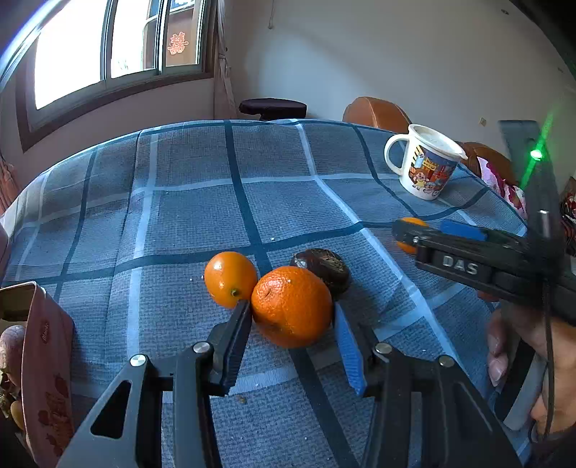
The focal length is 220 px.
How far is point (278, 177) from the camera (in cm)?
26.5
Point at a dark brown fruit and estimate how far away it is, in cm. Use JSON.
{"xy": [322, 268], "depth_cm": 14.3}
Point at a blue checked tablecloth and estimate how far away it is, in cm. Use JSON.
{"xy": [187, 215], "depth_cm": 19.8}
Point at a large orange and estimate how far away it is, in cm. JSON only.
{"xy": [291, 306], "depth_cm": 10.6}
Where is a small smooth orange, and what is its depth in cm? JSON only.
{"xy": [230, 278], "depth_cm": 12.3}
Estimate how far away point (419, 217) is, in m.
0.255
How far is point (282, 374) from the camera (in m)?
0.115
